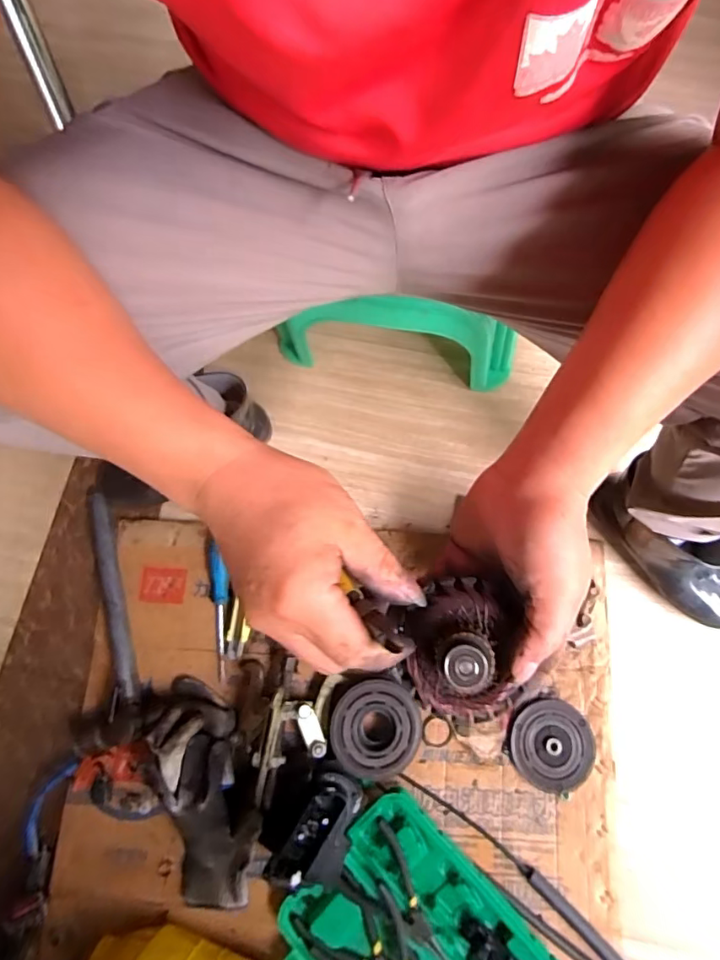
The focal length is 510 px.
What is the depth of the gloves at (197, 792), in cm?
61.0
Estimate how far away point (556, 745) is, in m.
0.638
